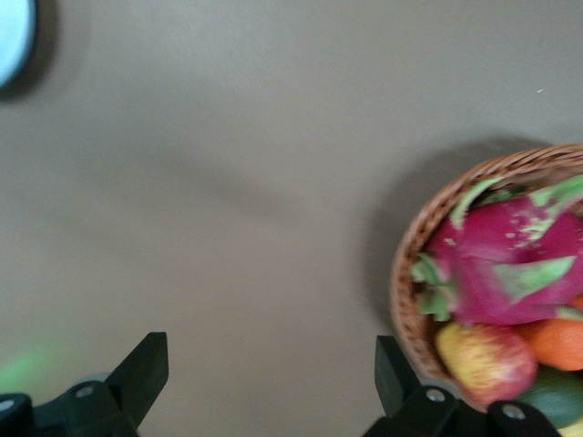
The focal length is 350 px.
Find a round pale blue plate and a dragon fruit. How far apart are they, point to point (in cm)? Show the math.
Round pale blue plate: pixel (16, 47), depth ≈ 37.8 cm
Dragon fruit: pixel (501, 263), depth ≈ 24.1 cm
Gap across the image ≈ 49.1 cm
Depth gap = 37.8 - 24.1 = 13.7 cm
Straight-line distance = √(gap across the image² + depth gap²) = √(49.1² + 13.7²) = 51.0 cm
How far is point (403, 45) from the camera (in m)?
0.319
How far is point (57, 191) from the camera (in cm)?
42.0
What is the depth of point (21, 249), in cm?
45.0
